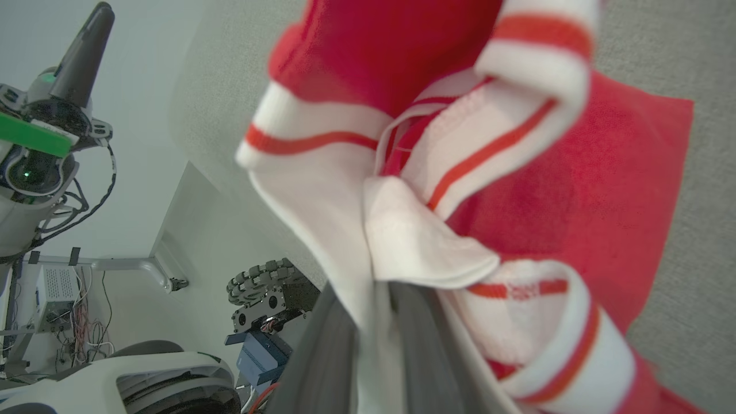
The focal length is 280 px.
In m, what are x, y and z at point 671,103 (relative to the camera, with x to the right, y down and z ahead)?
(0.154, -0.051, 0.136)

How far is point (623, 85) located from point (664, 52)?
0.025m

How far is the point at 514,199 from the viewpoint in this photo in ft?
0.536

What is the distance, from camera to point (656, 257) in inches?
5.32

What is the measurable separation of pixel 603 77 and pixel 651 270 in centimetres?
10.5

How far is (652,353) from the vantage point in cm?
13.0

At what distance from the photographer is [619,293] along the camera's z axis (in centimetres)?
13.6

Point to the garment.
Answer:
[437, 183]

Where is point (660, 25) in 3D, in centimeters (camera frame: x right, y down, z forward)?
(15.8, -9.6, 14.2)

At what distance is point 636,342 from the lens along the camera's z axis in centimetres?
13.5

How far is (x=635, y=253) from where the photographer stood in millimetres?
139

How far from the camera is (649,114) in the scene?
0.461 feet

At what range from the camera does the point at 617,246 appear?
0.467 feet
